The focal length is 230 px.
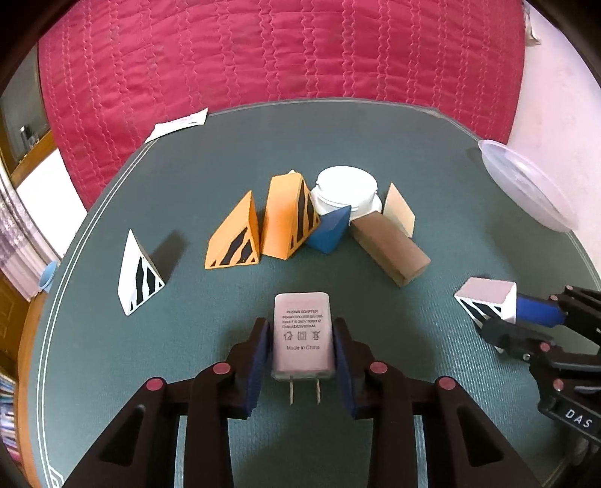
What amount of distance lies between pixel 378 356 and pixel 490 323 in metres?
0.08

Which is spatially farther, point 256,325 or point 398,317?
point 398,317

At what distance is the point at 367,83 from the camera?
0.46m

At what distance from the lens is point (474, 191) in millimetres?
217

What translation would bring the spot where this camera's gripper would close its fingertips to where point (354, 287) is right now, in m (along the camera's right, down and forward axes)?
(0.033, -0.020, 0.014)

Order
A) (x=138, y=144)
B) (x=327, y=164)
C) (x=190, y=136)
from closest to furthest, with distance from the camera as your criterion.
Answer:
(x=327, y=164) → (x=190, y=136) → (x=138, y=144)

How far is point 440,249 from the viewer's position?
162 millimetres

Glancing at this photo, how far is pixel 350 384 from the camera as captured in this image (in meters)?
0.07

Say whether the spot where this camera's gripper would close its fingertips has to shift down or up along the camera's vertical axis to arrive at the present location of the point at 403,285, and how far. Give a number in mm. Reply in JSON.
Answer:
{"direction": "up", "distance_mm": 21}

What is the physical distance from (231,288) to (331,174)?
12.2cm

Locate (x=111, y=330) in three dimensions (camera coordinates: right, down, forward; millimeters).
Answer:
(-143, 50, 125)

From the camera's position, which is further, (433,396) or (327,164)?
(327,164)

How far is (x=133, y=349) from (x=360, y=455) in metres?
0.15

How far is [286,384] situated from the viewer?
0.360ft

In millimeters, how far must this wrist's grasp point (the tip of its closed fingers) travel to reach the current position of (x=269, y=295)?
29

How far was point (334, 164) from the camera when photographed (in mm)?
242

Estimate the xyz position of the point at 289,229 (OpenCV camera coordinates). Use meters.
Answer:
(-0.009, -0.022, 0.147)

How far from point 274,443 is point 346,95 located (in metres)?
0.68

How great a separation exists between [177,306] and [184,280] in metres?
0.02

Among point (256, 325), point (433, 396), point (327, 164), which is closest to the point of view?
point (433, 396)

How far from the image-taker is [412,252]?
0.14 metres

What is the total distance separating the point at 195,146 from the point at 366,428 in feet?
1.31

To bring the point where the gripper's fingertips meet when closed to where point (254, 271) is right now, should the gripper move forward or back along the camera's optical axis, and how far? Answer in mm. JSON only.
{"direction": "forward", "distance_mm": 25}

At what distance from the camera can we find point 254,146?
28.2 centimetres

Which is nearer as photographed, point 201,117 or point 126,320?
point 126,320

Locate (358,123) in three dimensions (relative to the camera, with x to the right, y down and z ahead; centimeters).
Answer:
(9.5, -23.9, 33.5)

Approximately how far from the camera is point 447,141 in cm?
31.6
